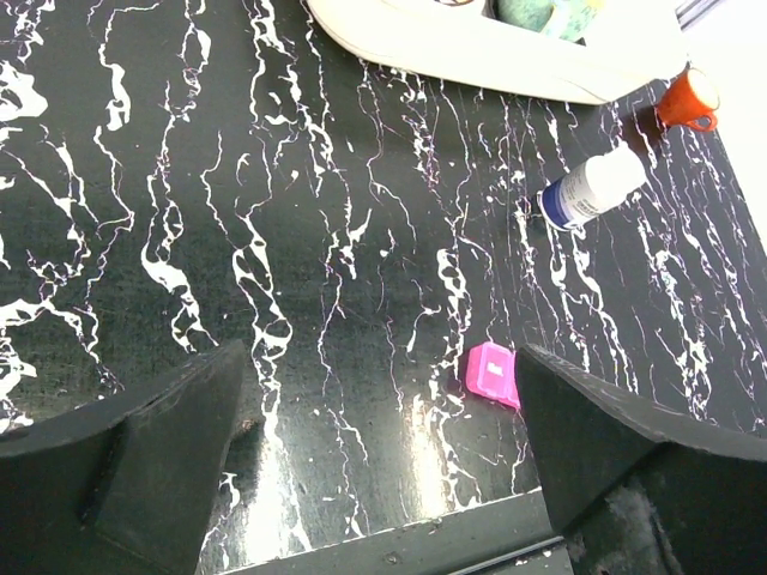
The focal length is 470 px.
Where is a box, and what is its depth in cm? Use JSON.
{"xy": [490, 373], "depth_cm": 35.0}
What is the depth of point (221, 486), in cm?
26.8
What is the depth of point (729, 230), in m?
0.636
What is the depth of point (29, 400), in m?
0.240
